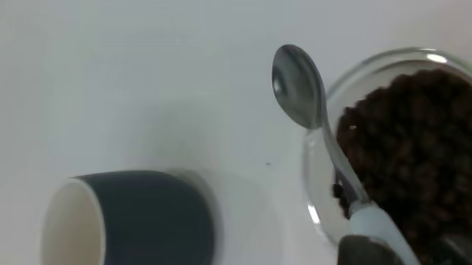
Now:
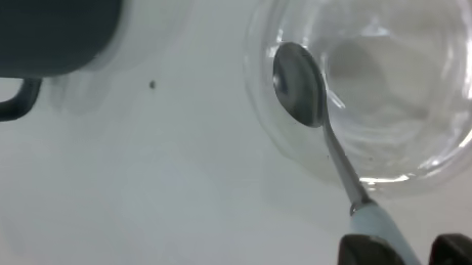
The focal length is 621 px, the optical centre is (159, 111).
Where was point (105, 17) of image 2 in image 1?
out of view
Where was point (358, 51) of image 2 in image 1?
out of view
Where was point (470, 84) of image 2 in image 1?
out of view
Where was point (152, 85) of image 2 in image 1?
out of view
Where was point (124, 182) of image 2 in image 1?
out of view
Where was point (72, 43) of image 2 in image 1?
out of view
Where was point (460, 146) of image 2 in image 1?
out of view
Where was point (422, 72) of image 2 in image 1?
out of view
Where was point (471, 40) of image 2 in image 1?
out of view
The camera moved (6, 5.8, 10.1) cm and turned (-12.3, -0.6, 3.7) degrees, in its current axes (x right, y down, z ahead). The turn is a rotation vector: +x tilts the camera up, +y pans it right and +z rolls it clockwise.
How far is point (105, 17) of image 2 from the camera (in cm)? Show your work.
In image 1: out of view, so can't triangulate
Depth by eye ≈ 30.3 cm
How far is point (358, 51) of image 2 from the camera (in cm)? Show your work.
In image 1: out of view, so can't triangulate
Depth by eye ≈ 20.8 cm
